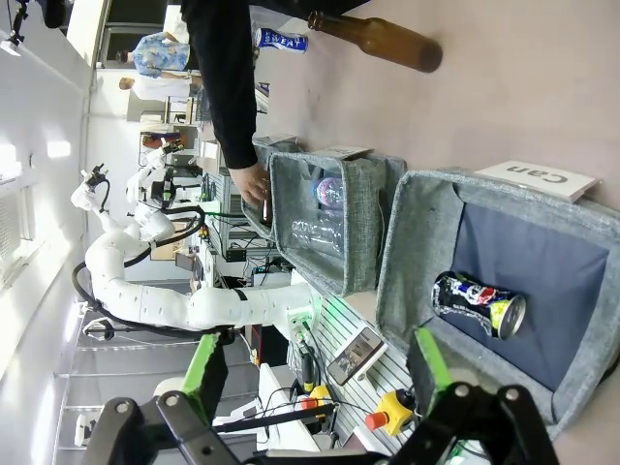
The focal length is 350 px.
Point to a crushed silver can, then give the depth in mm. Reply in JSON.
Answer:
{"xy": [480, 303], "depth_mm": 341}

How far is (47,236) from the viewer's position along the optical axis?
3345 mm

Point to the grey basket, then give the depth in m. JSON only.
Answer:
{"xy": [417, 233], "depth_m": 0.442}

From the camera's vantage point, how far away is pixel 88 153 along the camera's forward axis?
16.442 feet

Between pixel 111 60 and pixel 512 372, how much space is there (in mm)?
6426

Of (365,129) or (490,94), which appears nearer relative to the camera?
(490,94)

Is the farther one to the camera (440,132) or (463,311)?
(440,132)

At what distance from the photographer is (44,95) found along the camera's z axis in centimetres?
285.8

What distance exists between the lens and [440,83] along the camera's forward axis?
0.436 metres

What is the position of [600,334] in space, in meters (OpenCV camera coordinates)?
(0.273, 0.090, 0.239)

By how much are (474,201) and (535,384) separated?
226mm

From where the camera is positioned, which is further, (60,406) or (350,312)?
(60,406)

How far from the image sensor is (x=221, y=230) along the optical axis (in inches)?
98.08

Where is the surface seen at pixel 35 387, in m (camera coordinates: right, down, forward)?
(-2.782, 1.507, 2.517)

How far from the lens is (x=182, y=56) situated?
3.630m

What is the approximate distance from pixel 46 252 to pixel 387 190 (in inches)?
163.18

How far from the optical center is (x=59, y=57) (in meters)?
3.065

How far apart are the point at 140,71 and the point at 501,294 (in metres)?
4.306

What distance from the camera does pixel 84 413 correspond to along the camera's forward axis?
114.82 inches
